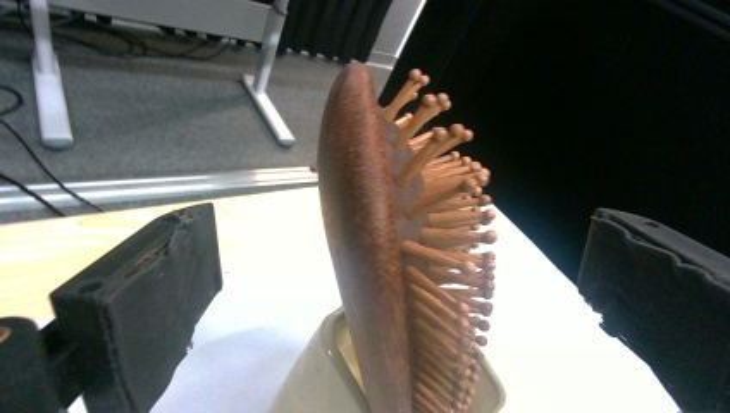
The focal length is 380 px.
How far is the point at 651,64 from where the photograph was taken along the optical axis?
919 millimetres

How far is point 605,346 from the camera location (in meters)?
0.414

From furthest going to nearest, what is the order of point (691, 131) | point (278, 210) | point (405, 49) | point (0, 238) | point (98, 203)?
point (405, 49), point (98, 203), point (691, 131), point (278, 210), point (0, 238)

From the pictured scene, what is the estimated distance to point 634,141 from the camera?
37.88 inches

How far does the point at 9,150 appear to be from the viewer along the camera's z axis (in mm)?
1025

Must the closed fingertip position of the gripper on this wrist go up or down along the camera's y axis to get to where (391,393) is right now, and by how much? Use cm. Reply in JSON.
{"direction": "down", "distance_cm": 4.0}

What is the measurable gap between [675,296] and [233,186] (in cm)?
128.0

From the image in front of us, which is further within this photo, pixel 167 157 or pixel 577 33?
pixel 167 157

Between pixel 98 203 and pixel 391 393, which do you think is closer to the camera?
pixel 391 393

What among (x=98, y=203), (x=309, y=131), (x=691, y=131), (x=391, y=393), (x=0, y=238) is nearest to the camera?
(x=391, y=393)

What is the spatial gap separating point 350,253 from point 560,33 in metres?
1.269

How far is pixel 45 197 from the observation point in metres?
0.971

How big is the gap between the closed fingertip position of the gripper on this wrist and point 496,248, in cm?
38.7

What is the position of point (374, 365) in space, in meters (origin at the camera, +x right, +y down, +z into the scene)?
(0.002, 0.038, 0.090)

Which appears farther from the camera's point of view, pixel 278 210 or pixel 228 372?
pixel 278 210

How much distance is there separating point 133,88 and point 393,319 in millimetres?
1670

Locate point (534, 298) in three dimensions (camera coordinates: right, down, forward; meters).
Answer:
(0.193, 0.105, 0.424)

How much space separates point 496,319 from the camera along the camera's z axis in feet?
1.231

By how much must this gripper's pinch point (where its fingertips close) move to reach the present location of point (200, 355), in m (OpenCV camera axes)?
(-0.116, 0.089, 0.127)

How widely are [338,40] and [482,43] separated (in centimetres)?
118.1

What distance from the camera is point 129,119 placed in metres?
1.289

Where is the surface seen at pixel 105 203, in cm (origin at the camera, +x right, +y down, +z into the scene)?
(-71.5, -0.8, 102.3)

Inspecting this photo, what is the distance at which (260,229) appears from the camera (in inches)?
14.12

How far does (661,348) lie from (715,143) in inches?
42.66

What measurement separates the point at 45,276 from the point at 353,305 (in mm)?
278

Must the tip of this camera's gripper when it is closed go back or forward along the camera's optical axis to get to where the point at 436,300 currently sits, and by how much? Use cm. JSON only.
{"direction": "back", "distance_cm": 2.7}

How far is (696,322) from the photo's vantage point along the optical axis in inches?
2.46
